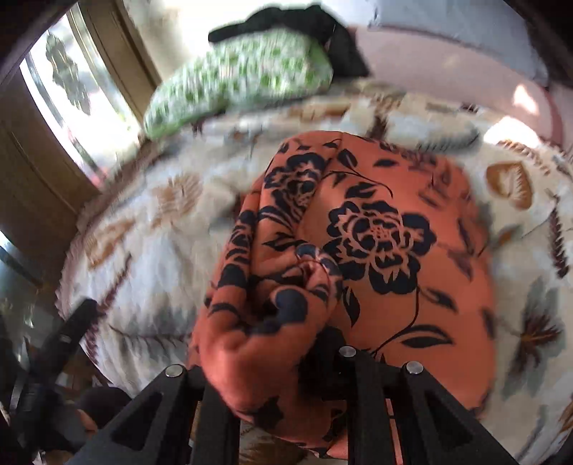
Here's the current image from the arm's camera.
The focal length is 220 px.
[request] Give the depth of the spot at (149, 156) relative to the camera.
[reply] Around 48.6 centimetres.
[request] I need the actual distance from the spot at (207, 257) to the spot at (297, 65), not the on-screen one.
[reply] Around 42.2 centimetres.
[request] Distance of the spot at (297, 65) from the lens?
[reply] Around 33.9 centimetres.
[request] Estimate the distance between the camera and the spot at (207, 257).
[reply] Around 24.3 centimetres.
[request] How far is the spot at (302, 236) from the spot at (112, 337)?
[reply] Around 29.0 centimetres.
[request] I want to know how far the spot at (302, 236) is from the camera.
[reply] Around 13.5 centimetres.
